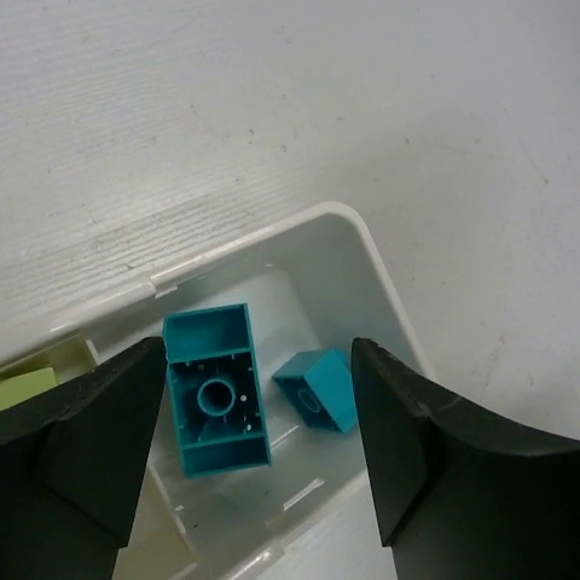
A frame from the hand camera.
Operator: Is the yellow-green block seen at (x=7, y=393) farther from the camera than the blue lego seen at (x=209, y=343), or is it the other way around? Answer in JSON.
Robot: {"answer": "blue lego"}
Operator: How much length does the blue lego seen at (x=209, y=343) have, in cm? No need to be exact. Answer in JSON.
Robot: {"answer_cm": 6}
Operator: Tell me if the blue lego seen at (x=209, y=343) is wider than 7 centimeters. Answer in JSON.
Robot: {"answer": false}
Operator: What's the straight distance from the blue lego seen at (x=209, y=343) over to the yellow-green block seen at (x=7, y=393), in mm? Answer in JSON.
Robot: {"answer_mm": 68}
